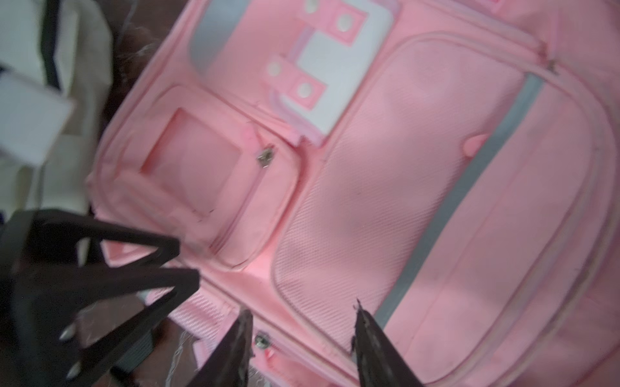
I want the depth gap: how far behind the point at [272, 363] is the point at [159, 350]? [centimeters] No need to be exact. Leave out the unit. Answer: 7
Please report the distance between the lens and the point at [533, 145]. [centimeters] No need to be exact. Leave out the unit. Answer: 13
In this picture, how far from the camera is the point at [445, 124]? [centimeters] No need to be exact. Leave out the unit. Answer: 15
